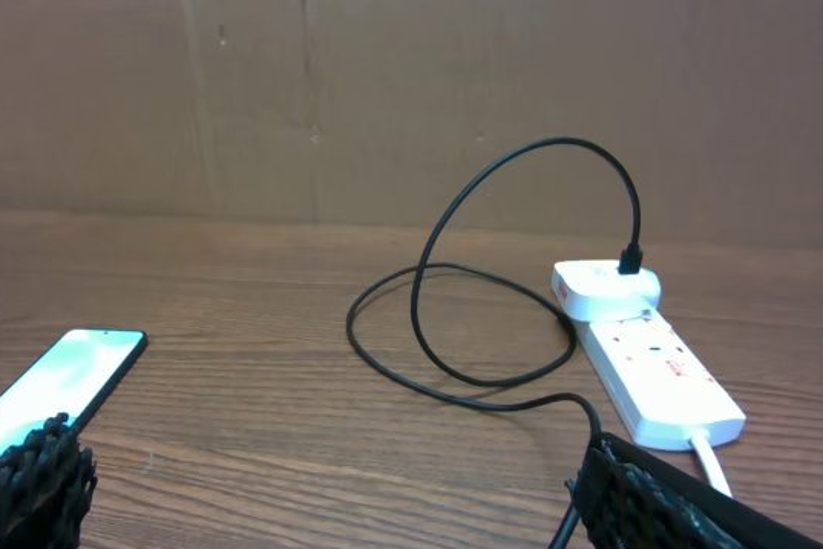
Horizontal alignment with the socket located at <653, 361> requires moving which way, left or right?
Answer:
right
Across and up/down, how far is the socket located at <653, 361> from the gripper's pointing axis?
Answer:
8.3 inches to the right and 4.9 inches down
